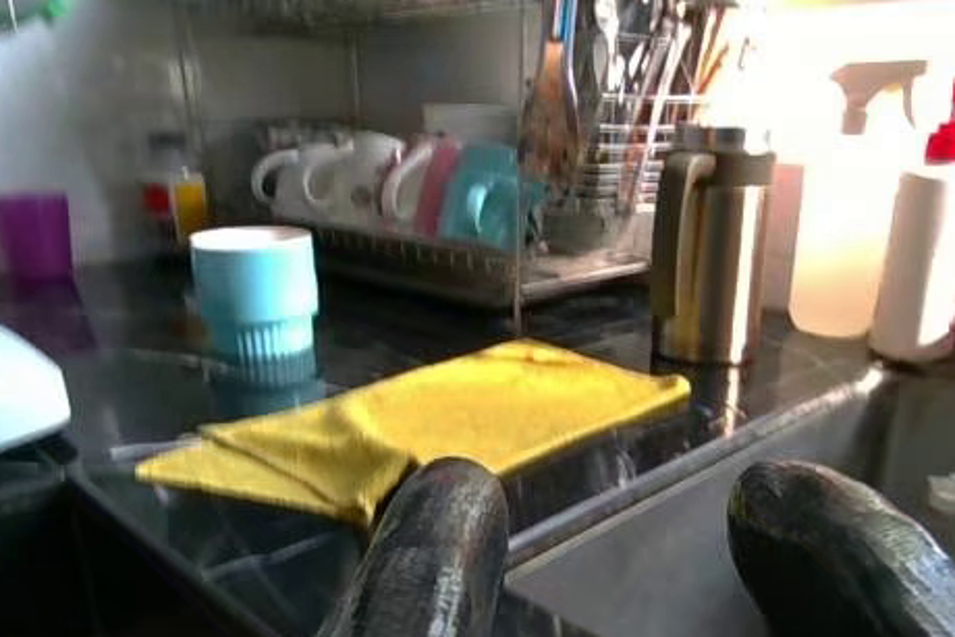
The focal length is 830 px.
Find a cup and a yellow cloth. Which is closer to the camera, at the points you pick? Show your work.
Cup: at (254, 272), depth ≈ 52.7 cm
Yellow cloth: at (507, 405), depth ≈ 46.0 cm
Compare the depths: 46.0 < 52.7
Closer: yellow cloth
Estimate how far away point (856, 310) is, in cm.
60.6
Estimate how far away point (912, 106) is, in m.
0.55
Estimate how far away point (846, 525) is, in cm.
7.7
